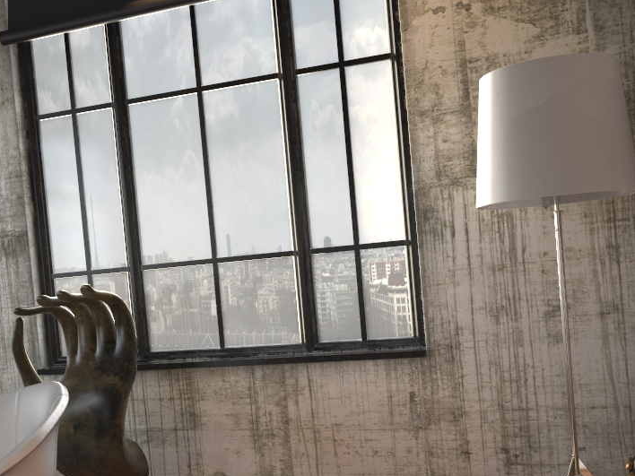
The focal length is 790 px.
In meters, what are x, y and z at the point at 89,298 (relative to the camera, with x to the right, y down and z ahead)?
(-1.26, 0.33, 4.32)

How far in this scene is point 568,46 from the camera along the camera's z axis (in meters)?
4.17

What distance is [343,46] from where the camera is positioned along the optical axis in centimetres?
461

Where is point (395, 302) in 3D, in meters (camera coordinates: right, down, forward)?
(0.44, 0.37, 4.50)

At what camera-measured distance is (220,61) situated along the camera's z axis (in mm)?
4826

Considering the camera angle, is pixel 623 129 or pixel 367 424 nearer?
pixel 623 129

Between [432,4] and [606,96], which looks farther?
[432,4]

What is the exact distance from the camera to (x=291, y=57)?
469 centimetres

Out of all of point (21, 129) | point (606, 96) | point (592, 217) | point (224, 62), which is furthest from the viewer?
point (21, 129)

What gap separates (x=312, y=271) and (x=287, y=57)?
4.06ft

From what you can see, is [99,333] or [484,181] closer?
[484,181]

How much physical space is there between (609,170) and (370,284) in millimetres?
1614

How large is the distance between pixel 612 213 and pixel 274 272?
1.87 m

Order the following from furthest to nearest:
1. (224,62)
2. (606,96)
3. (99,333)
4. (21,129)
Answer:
(21,129), (224,62), (99,333), (606,96)

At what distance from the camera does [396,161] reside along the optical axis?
14.8 ft

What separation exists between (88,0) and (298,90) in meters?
1.44

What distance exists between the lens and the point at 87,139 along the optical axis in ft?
16.7

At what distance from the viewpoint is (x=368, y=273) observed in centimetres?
455

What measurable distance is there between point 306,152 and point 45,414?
6.79 ft

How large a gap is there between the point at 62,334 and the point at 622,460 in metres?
3.45

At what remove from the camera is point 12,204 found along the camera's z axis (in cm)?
512

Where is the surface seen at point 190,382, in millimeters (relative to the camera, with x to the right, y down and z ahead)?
(-770, 875, 4746)

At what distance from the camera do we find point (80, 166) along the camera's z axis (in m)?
5.09
